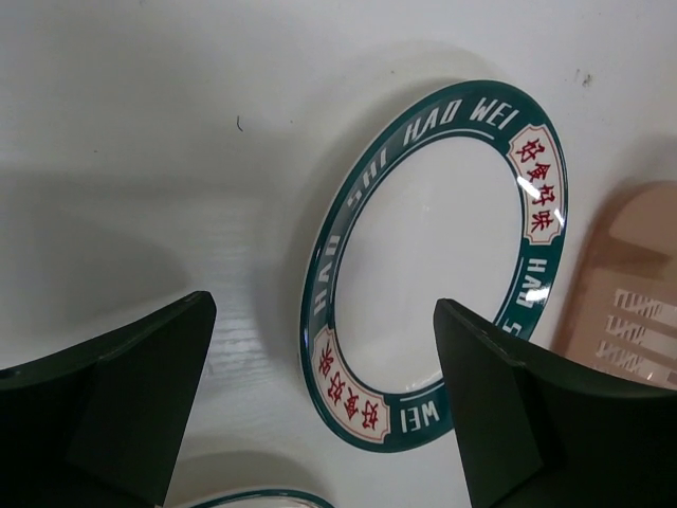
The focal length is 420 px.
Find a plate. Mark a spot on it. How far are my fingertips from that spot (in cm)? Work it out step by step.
Where the fingertips would meet: at (321, 304), depth ≈ 14.9 cm
Plate: at (463, 224), depth ≈ 23.9 cm
Forward = object depth - fingertip depth = 23.9 - 14.9 = 9.0 cm
Right of the fingertips ≈ 7.8 cm
Down from the fingertips ≈ -3.6 cm
Distance = sqrt(forward^2 + right^2 + down^2) = sqrt(9.0^2 + 7.8^2 + (-3.6)^2) = 12.4 cm
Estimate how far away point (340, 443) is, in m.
0.232
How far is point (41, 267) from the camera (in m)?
0.124
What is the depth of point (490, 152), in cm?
22.5
